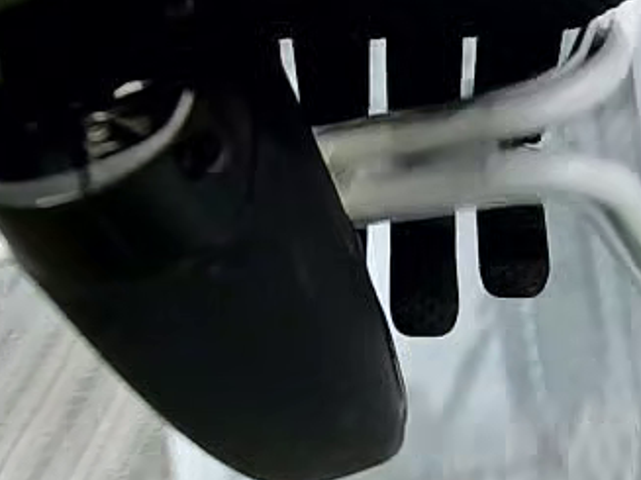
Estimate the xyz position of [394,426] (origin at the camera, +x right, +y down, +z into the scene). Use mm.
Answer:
(13, 33, 105)

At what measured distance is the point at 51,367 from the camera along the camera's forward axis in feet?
2.225

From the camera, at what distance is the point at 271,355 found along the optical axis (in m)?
0.078

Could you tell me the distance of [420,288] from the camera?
0.127 metres

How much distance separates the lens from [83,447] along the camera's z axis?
64.3cm

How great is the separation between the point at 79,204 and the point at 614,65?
10.1 cm

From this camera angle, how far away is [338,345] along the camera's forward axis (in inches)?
3.35

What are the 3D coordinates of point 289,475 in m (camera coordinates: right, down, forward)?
(-0.005, 0.038, 0.099)

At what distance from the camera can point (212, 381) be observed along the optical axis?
3.02 inches

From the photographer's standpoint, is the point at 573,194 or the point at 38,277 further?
the point at 573,194

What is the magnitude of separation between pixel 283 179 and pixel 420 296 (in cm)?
6.7

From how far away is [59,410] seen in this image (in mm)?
659

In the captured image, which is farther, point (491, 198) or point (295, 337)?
point (491, 198)

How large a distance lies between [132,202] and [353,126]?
5.9 cm

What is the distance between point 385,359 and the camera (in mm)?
99

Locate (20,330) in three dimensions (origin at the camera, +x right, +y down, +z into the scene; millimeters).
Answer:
(-330, 98, 697)

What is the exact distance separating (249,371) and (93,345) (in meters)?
0.019

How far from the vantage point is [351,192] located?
109 mm

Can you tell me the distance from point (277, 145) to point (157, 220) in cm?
1.8

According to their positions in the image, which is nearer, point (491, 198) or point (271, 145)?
point (271, 145)

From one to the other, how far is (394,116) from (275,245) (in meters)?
0.044

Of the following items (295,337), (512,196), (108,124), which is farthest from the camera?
(512,196)

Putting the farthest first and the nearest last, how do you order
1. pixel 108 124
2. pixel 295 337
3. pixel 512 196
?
pixel 512 196 > pixel 295 337 > pixel 108 124
